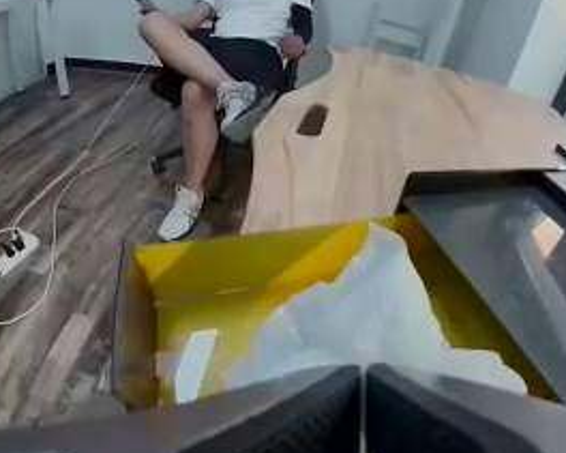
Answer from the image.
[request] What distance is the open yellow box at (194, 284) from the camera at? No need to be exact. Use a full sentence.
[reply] The open yellow box at (194, 284) is at a depth of 0.19 meters.
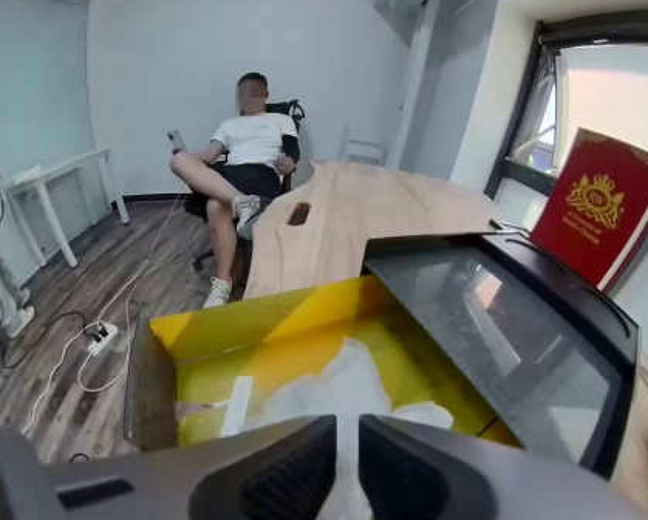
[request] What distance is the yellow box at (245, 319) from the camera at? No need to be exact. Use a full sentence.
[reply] The yellow box at (245, 319) is at a depth of 0.16 meters.
